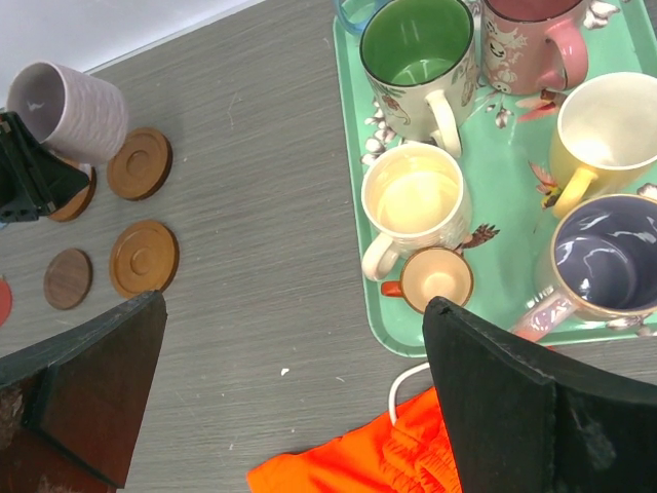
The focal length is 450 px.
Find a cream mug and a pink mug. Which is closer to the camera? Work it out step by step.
Cream mug: at (416, 200), depth ≈ 47.8 cm
Pink mug: at (534, 48), depth ≈ 38.7 cm
Depths: 38.7 < 47.8
Closer: pink mug
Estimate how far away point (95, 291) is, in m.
0.626
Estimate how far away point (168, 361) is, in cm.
55.8
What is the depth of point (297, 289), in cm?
51.5
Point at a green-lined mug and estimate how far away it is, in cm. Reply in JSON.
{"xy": [419, 33], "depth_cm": 45.0}
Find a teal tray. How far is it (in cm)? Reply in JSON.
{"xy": [506, 128], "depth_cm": 46.3}
